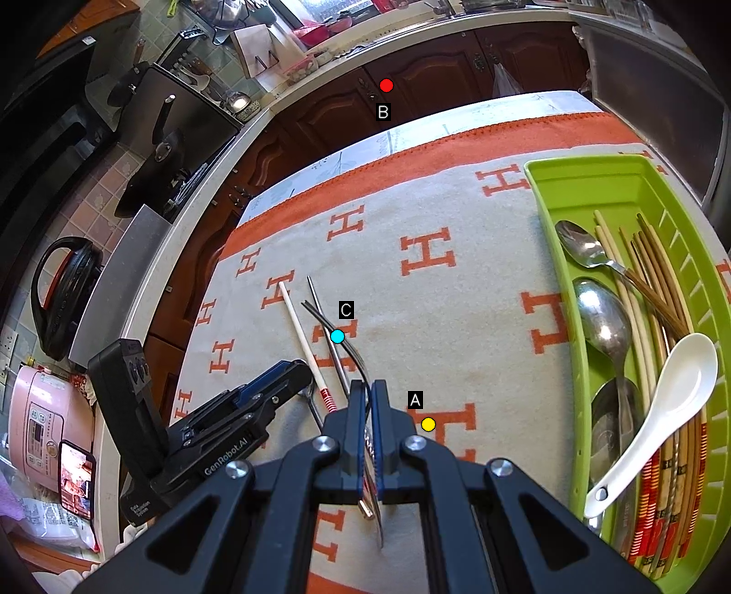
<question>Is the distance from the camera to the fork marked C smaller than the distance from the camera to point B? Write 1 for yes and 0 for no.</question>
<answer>1</answer>
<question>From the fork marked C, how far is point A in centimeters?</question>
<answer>roughly 11 cm</answer>
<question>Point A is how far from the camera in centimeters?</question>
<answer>It's roughly 16 cm from the lens.</answer>
